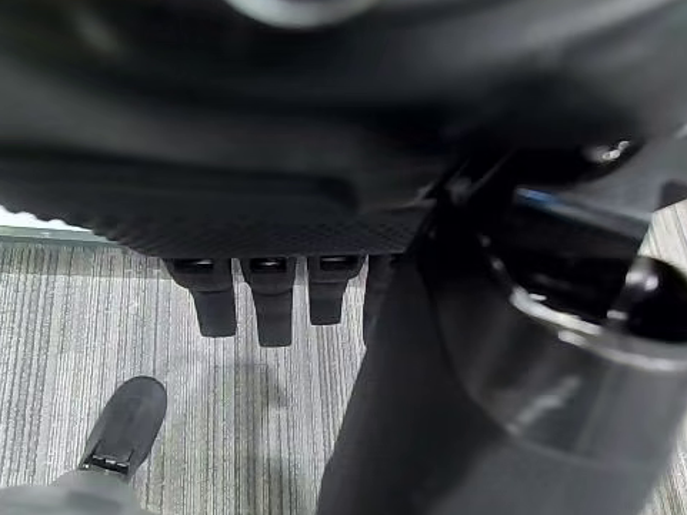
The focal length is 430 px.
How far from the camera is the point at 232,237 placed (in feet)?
0.265

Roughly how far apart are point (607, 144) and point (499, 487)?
1.80 inches

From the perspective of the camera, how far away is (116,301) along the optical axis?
1.890 feet

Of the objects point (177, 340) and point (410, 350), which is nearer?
point (410, 350)

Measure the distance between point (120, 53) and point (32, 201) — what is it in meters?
0.032

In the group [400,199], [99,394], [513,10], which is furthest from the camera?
[99,394]

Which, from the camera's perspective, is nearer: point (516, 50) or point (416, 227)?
point (516, 50)

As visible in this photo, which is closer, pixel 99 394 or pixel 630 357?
pixel 630 357

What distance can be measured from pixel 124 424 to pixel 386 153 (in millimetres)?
570

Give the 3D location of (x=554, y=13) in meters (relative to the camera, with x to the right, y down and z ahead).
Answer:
(0.021, -0.024, 0.047)

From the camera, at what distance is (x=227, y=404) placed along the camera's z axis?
0.577m

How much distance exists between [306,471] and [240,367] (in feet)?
0.571

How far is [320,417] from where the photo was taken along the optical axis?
0.614 m

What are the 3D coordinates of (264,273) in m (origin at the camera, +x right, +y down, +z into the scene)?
(-0.023, 0.005, 0.123)

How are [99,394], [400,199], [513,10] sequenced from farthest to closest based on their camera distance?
1. [99,394]
2. [400,199]
3. [513,10]

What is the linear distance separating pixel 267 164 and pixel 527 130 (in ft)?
0.113

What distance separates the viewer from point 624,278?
54 millimetres

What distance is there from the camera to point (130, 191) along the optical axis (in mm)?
65

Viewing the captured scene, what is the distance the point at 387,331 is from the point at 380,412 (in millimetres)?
13

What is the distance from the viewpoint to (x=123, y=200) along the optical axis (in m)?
0.067

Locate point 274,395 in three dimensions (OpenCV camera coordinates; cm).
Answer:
(-10.0, 20.0, 60.1)

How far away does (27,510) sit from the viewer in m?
0.175

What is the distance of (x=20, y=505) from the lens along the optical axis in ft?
0.602
